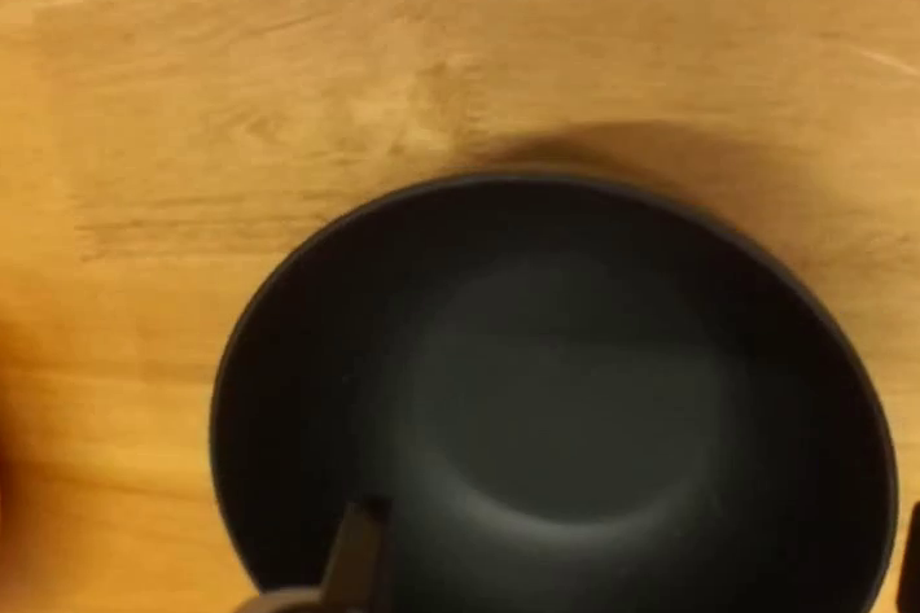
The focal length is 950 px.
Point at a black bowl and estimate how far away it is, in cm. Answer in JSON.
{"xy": [564, 388], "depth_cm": 28.5}
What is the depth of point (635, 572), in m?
0.296
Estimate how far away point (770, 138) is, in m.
0.250
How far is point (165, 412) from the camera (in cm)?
33.6
